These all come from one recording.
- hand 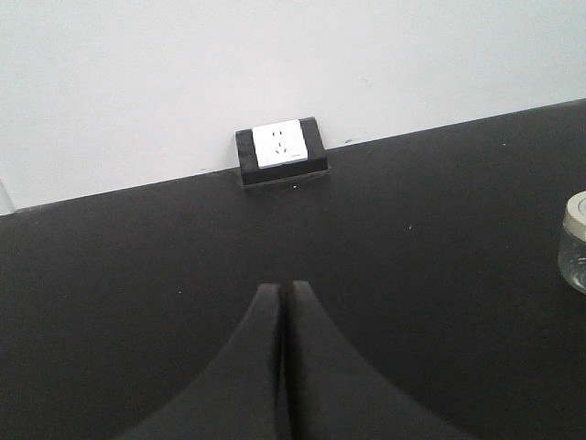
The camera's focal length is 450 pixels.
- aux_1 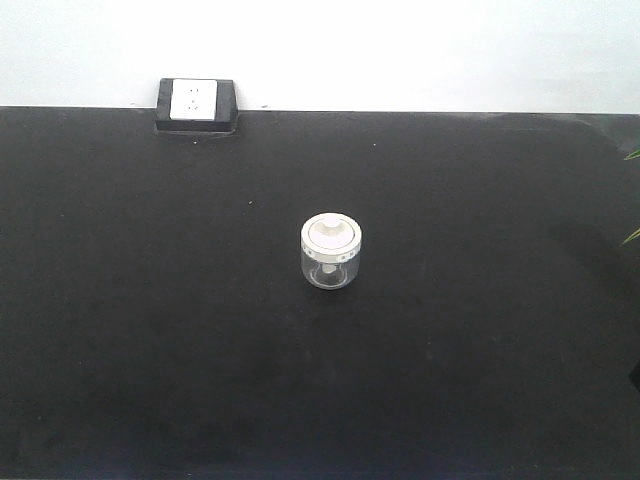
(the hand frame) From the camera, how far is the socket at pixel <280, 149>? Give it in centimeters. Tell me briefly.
About 75.3 centimeters from the camera.

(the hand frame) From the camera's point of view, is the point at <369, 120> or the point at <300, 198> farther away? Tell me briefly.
the point at <369, 120>

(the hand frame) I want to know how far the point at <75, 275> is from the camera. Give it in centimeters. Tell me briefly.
Depth: 59.4 centimeters.

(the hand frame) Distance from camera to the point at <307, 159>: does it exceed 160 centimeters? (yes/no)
No

